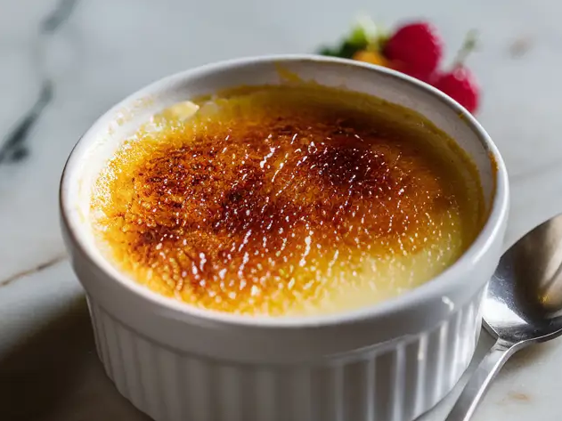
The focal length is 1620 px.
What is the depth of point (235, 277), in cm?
34.3
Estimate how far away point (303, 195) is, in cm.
36.5
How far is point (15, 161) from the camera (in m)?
0.42
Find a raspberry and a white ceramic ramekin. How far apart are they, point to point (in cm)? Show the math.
Raspberry: pixel (415, 50), depth: about 43.7 cm
White ceramic ramekin: pixel (283, 352), depth: about 31.9 cm
Gap in the image plane: about 8.1 cm
Depth gap = 43.7 - 31.9 = 11.8 cm
Total distance = sqrt(gap in the image plane^2 + depth gap^2) = sqrt(8.1^2 + 11.8^2) = 14.3 cm
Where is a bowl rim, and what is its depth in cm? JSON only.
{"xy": [259, 319], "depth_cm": 32.0}
